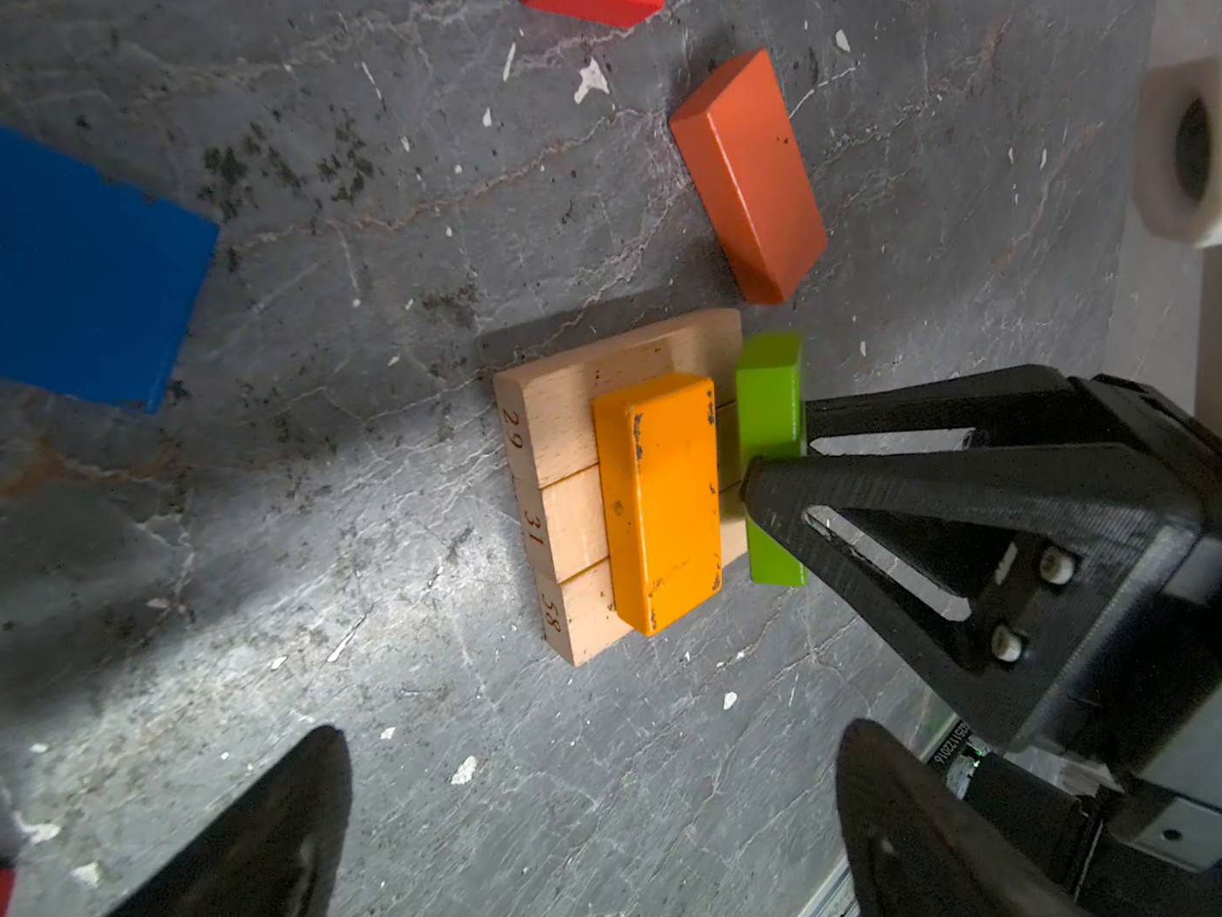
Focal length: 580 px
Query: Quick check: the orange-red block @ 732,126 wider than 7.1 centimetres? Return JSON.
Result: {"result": false}
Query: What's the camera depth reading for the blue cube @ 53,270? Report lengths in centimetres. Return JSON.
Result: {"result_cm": 7.9}
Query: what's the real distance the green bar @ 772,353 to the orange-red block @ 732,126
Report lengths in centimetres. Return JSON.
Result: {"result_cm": 5.8}
